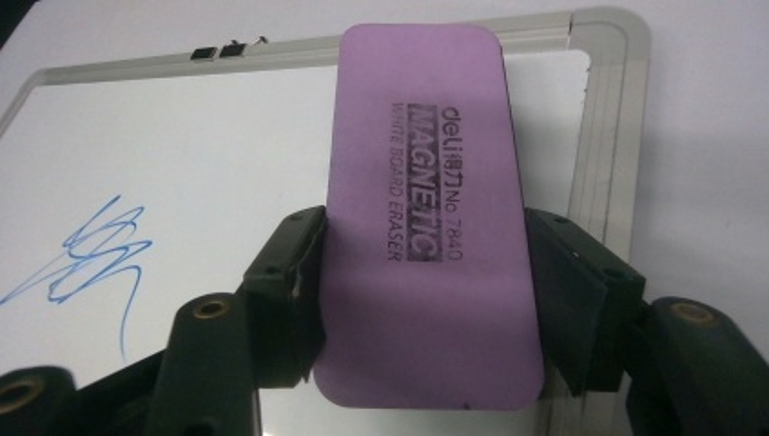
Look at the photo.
Suppose a robot drags the blue scribble a little to the right. Relative to the image, is that toward the centre or away from the centre?
toward the centre
Were the wrist camera rolled upside down about its lens axis, would the purple rectangular whiteboard eraser show up to the left or right of the blue scribble?
left
